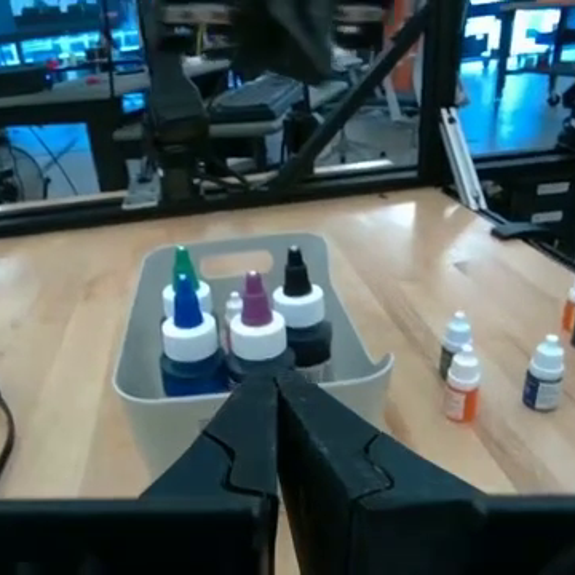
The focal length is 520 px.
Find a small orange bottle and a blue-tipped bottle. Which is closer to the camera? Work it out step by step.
Small orange bottle: at (465, 368), depth ≈ 31.1 cm
Blue-tipped bottle: at (192, 361), depth ≈ 26.1 cm
Depths: 26.1 < 31.1
Closer to the camera: blue-tipped bottle
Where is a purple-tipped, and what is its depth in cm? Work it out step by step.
Location: (256, 317)
Endpoints: (257, 273), (257, 325)
Apparent size = 325 - 273 = 52 px
Real size ≈ 2.5 cm
Distance from the camera = focal length * real size / apparent size = 520 * 2.5 / 52 = 25.0 cm
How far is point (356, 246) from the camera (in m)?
0.577
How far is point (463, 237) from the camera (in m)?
0.569
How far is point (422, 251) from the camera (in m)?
0.551
